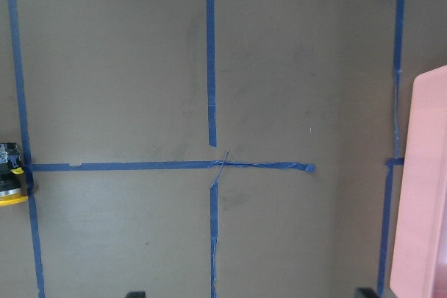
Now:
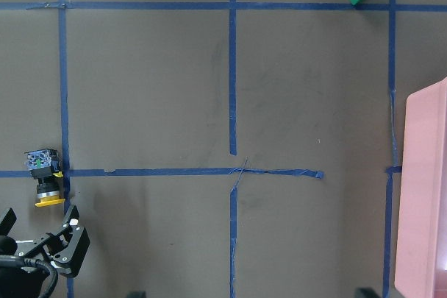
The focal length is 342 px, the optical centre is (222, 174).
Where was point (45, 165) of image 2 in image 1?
[2, 162]
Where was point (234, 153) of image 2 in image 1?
[214, 144]
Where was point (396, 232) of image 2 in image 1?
[394, 230]
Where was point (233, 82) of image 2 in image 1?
[212, 62]
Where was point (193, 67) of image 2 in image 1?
[165, 45]
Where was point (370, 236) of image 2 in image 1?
[365, 235]
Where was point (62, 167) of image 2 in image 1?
[24, 161]
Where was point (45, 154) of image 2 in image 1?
[0, 148]
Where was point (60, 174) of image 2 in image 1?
[20, 170]
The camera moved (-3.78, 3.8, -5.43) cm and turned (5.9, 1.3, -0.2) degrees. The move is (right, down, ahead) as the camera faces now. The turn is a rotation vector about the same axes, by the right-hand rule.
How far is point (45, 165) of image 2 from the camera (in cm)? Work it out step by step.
Same point in image 1: (2, 162)
Lens distortion: small
Without the rotation = (2, 162) rotated by (-5.9, -1.3, 0.2) degrees = (-10, 197)
Shift in x = -10 - 45 = -55 px
Pixels from centre = -10 - 222 = -232 px
Depth = (focal length * move right - pixels from centre * move ahead) / shift = (342 * (-3.78) - (-232) * (-5.43)) / (-55) = (-1292.76 - 1259.76) / (-55) = -2552.52 / (-55) = 46.4 cm
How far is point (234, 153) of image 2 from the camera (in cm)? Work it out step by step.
Same point in image 1: (214, 144)
Lens distortion: small
Without the rotation = (214, 144) rotated by (-5.9, -1.3, 0.2) degrees = (206, 179)
Shift in x = 206 - 234 = -28 px
Pixels from centre = 206 - 222 = -16 px
Depth = (focal length * move right - pixels from centre * move ahead) / shift = (342 * (-3.78) - (-16) * (-5.43)) / (-28) = (-1292.76 - 86.88) / (-28) = -1379.64 / (-28) = 49.3 cm
